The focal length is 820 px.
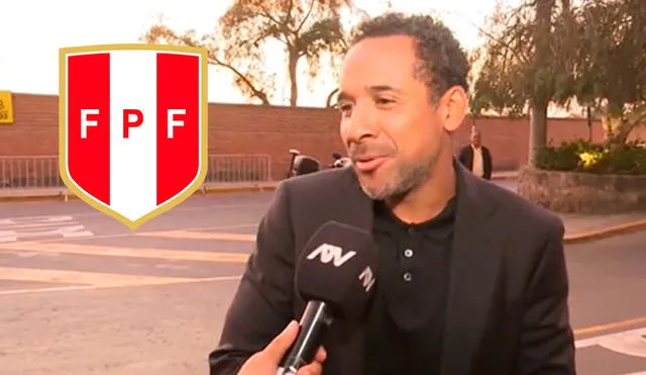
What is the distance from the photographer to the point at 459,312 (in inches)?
64.4

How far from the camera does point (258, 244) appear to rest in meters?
1.77

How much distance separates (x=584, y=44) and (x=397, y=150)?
1117 centimetres

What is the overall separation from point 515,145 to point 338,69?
25.9m

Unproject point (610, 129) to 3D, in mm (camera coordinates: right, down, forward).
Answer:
(5064, -1015, 14391)

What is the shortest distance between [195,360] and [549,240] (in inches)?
156

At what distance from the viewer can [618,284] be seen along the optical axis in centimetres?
780

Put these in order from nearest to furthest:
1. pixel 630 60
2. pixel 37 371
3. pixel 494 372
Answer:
pixel 494 372
pixel 37 371
pixel 630 60

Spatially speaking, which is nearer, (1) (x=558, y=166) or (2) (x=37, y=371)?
(2) (x=37, y=371)

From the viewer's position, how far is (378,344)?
1688 millimetres

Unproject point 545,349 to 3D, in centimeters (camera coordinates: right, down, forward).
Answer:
(47, 34, 173)

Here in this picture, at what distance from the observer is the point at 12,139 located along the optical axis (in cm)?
1809

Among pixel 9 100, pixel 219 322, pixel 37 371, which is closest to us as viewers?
pixel 37 371

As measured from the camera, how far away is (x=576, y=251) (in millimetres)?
9992

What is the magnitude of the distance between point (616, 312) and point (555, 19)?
6747 millimetres

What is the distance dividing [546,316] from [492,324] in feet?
0.49

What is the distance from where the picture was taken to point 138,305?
6.81 metres

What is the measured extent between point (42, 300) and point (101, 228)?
4.81 m

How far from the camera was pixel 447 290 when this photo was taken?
66.1 inches

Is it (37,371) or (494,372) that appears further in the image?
(37,371)

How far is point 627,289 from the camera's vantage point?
756 centimetres

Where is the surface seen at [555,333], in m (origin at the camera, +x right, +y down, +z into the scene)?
(0.49, 0.31, 1.73)

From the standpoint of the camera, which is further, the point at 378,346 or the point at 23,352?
the point at 23,352
